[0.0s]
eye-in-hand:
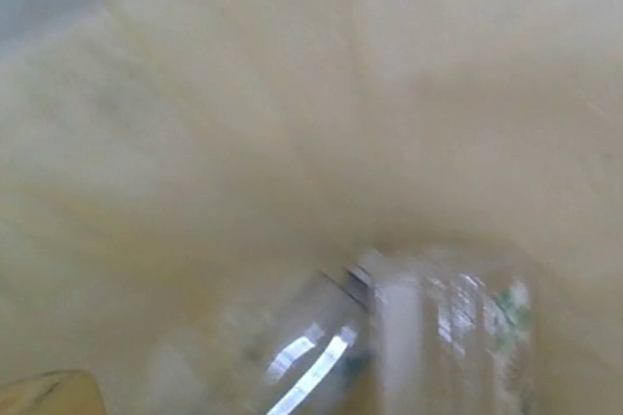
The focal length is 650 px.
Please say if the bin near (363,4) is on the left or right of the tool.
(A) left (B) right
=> (A) left
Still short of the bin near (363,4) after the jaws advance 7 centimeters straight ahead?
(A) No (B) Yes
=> (B) Yes
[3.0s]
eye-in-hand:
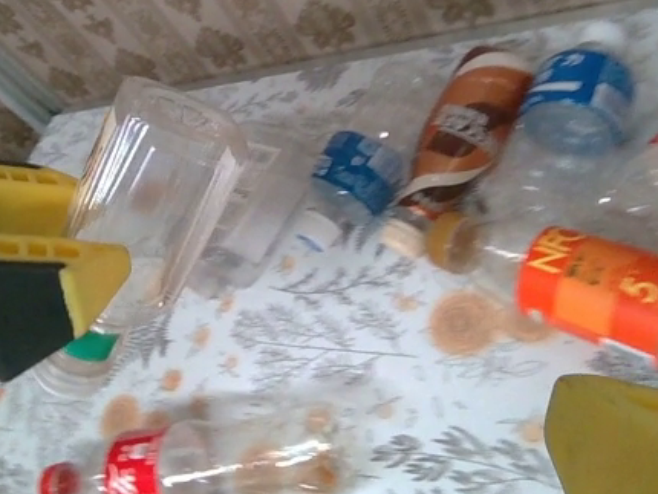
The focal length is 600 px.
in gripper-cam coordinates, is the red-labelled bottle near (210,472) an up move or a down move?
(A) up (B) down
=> (B) down
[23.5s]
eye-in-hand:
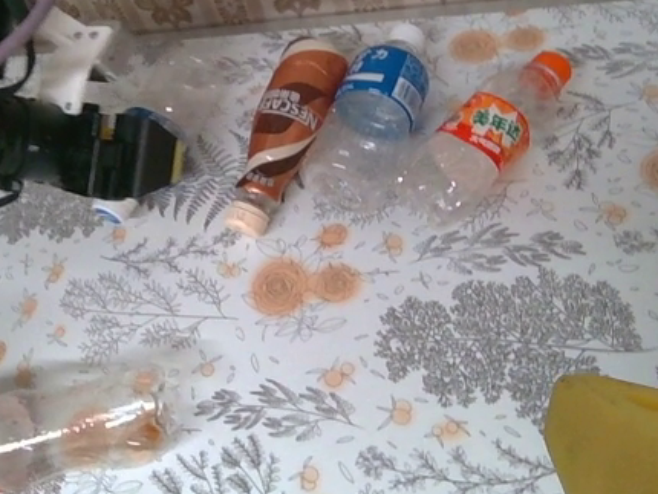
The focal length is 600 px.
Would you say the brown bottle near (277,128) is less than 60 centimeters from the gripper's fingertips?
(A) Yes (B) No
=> (A) Yes
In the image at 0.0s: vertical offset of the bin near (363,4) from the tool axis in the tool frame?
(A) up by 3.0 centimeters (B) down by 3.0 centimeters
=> (A) up by 3.0 centimeters
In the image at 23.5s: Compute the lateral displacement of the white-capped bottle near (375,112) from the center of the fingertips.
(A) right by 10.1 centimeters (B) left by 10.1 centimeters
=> (A) right by 10.1 centimeters
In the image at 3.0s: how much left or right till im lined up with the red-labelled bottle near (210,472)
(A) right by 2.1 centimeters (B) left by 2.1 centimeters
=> (B) left by 2.1 centimeters
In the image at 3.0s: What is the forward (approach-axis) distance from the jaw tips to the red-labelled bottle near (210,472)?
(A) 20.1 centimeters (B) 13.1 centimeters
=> (A) 20.1 centimeters
